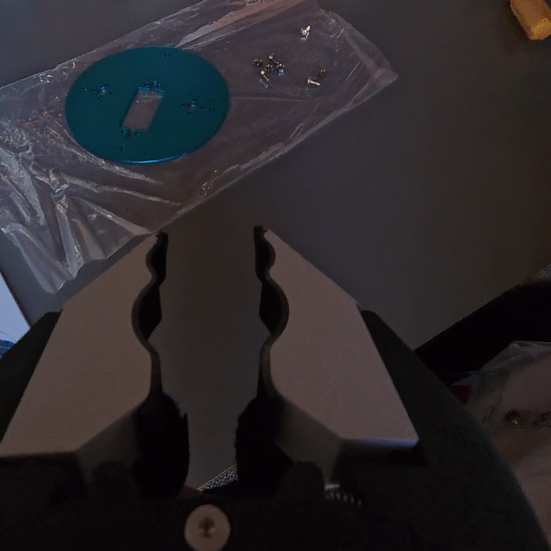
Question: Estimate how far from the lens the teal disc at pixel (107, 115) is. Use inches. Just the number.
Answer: 9.8

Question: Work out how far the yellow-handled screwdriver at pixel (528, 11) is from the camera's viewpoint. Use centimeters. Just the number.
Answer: 32.7

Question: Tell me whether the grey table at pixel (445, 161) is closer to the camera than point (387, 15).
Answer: yep

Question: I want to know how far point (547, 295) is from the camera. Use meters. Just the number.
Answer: 0.349

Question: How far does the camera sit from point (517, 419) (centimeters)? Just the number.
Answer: 24.6

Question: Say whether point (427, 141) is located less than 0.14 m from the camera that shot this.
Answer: nope

